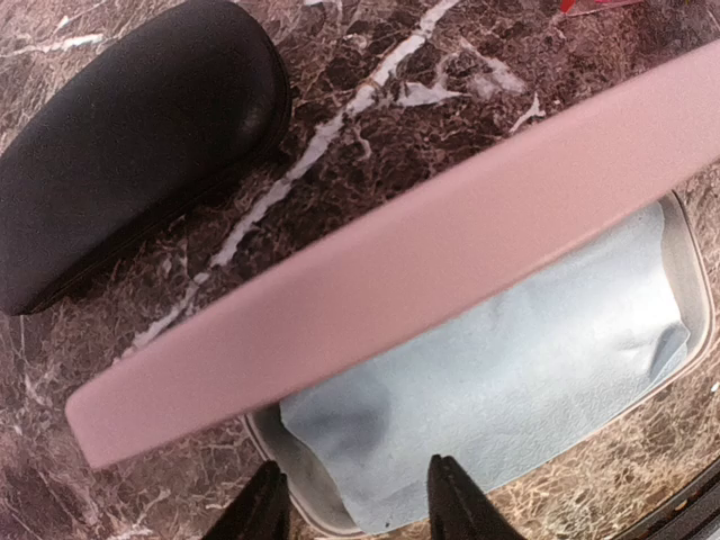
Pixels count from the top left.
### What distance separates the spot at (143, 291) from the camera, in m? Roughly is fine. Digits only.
0.14

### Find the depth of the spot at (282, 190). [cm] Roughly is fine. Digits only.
12

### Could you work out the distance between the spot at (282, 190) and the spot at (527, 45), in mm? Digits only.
100

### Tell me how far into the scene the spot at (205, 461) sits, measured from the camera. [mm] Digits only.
138

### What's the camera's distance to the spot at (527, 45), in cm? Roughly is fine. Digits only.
11

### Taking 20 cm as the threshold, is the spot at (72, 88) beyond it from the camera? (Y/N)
N

